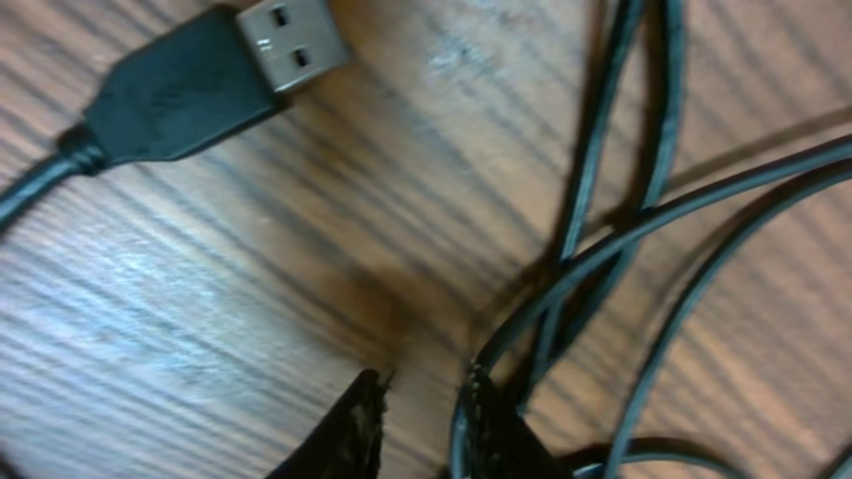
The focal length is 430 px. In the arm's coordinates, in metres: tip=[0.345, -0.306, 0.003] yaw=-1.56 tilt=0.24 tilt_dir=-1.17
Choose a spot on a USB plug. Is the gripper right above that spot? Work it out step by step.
USB plug: pixel (218, 67)
Where the gripper would land: (415, 369)
Error right in the picture ≈ -0.030 m
Error up in the picture ≈ 0.066 m
Picture right, in the arm's axes = (cos(yaw), sin(yaw)) = (cos(-1.56), sin(-1.56)) = (0.011, -1.000)
Picture up, in the arm's axes = (-sin(yaw), cos(yaw)) = (1.000, 0.011)
Move = error right · picture right + error up · picture up = -0.030 · (0.011, -1.000) + 0.066 · (1.000, 0.011) = (0.066, 0.031) m
Goal = tip + move = (0.345, -0.306) + (0.066, 0.031) = (0.411, -0.275) m
Distance to move = √(0.066² + 0.031²) = 0.073 m
Lined up (within 0.02 m)? 0.073 ≥ 0.02, so no
